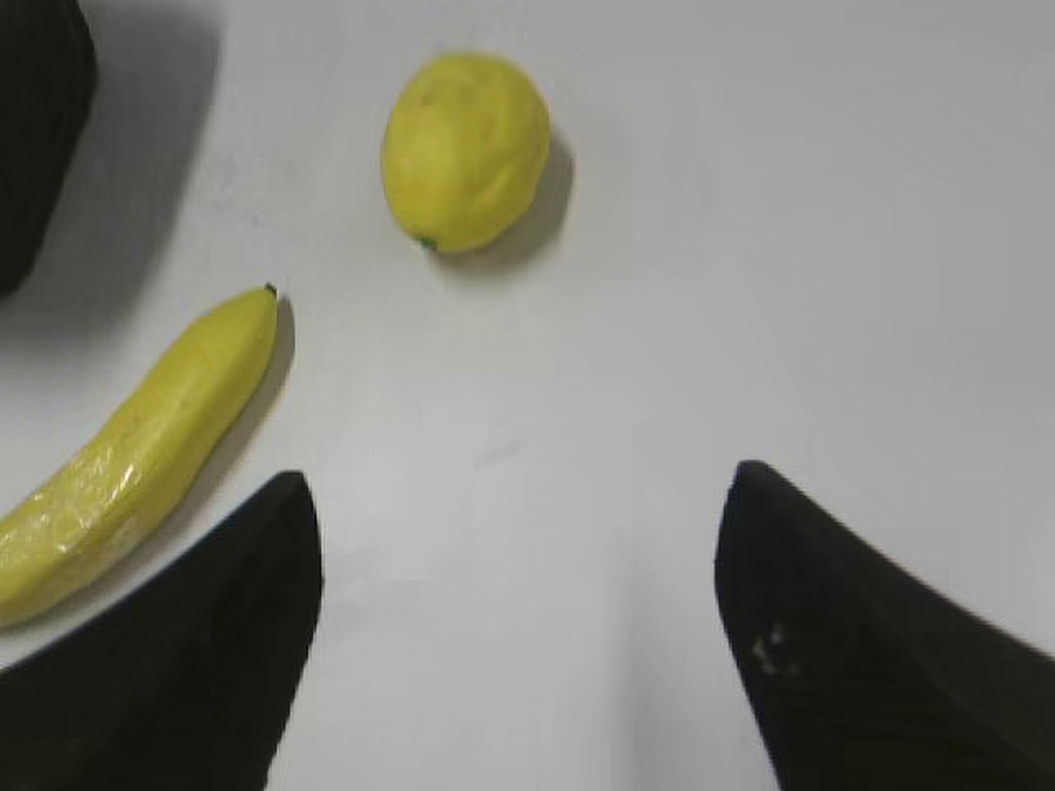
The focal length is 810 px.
The lemon @ (467, 135) width?
1) 2.6 cm
2) 5.2 cm
=> 2) 5.2 cm
